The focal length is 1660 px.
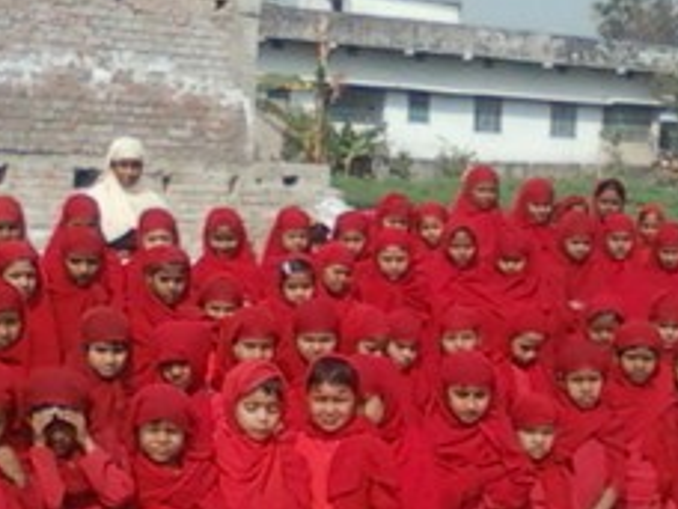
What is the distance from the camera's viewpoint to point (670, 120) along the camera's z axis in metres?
37.5

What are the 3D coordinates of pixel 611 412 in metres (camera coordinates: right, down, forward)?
(0.93, 0.54, 5.66)

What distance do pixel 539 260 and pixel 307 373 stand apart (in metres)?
3.02

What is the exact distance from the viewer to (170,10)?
13127mm

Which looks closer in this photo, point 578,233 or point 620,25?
point 578,233

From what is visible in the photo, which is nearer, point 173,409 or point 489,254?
point 173,409

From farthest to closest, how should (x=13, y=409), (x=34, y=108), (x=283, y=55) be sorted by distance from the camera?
1. (x=283, y=55)
2. (x=34, y=108)
3. (x=13, y=409)

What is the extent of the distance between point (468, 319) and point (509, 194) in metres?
23.1

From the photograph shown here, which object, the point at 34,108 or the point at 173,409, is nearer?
the point at 173,409

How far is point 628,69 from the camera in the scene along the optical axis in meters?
35.9

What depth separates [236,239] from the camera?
7.15m

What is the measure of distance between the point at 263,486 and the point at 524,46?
3020 centimetres

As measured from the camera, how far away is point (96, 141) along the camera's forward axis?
1277 cm

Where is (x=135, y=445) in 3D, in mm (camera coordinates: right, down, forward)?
(-558, 522, 4559)

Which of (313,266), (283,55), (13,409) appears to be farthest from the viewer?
(283,55)

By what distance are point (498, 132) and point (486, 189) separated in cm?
2635

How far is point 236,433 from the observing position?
472 cm

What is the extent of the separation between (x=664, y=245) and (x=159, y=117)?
19.8 feet

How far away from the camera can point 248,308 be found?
562 cm

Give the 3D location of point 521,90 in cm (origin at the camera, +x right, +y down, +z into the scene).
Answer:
(378, -338, 3445)

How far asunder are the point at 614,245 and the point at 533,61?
26.6m

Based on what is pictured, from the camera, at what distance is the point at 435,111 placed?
33.4 m

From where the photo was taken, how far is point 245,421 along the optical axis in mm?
4685
